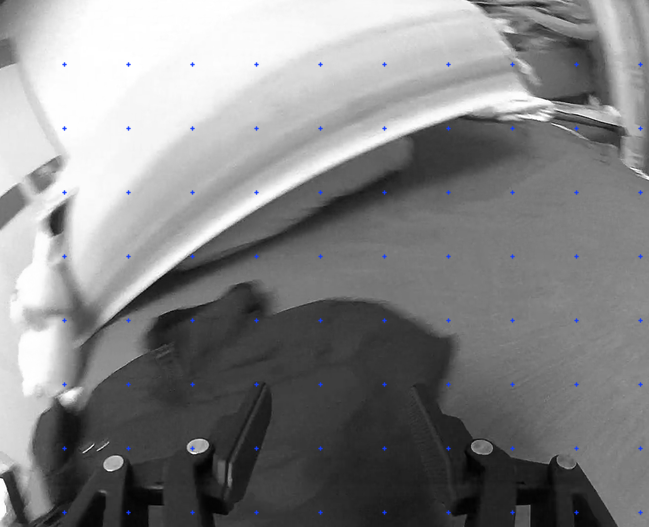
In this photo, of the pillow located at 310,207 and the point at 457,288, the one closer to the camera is the point at 457,288.
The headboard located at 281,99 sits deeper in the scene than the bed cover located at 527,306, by 148 millimetres.
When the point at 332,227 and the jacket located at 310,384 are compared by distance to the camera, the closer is the jacket located at 310,384.
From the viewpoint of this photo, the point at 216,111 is 364 millimetres away.
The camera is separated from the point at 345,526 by 119 millimetres.
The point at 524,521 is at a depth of 91 millimetres.
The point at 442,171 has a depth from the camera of 452 millimetres.
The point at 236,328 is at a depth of 298 millimetres.
